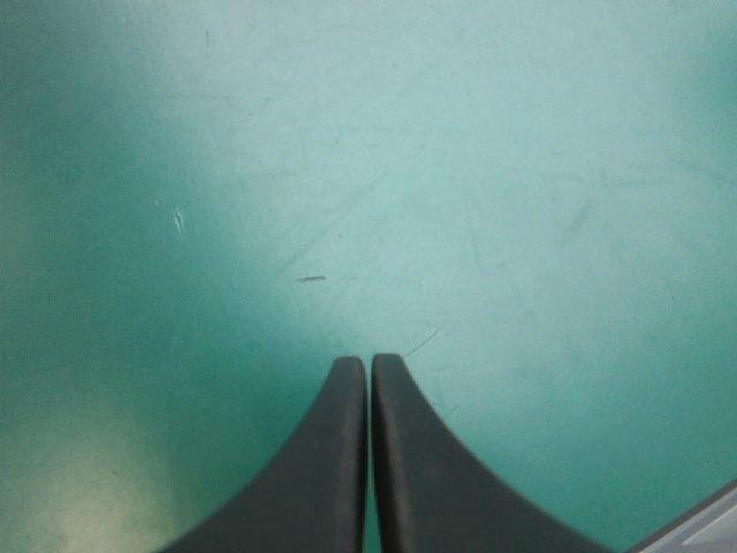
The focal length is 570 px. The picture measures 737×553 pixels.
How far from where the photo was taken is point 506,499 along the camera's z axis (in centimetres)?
6.8

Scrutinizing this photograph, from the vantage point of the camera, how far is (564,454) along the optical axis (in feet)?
0.64

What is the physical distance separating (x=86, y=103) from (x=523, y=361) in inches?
7.07

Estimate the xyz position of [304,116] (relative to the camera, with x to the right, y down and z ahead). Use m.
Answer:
(-0.022, -0.048, 0.210)

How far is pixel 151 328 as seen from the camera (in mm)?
193

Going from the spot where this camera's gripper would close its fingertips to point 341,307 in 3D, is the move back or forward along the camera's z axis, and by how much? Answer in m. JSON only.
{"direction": "forward", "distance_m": 0.078}

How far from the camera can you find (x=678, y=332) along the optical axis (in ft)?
0.67

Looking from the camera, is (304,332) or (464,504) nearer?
(464,504)

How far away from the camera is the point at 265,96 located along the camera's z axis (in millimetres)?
210

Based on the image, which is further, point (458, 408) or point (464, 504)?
point (458, 408)

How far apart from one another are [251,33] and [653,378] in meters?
0.19

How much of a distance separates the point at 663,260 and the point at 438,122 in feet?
0.32

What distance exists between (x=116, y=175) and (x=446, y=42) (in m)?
0.13

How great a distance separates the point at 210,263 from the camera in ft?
0.65

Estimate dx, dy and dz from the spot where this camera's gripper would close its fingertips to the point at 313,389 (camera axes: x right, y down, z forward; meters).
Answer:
(-0.018, 0.016, 0.073)

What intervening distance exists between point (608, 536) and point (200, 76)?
0.697ft

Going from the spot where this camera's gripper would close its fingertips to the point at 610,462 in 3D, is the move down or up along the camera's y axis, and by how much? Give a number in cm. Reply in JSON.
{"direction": "down", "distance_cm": 4.1}

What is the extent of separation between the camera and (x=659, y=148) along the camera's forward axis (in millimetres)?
215

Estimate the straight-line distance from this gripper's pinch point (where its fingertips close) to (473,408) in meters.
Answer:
0.09

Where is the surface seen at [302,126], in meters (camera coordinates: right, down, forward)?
(-0.023, -0.045, 0.209)

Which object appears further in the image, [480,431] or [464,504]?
[480,431]

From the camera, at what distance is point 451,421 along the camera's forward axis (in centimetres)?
19.4

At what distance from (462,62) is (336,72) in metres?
0.05

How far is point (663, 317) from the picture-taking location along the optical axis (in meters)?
0.20

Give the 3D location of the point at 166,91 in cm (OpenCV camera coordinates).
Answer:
(-7.2, -5.7, 20.8)
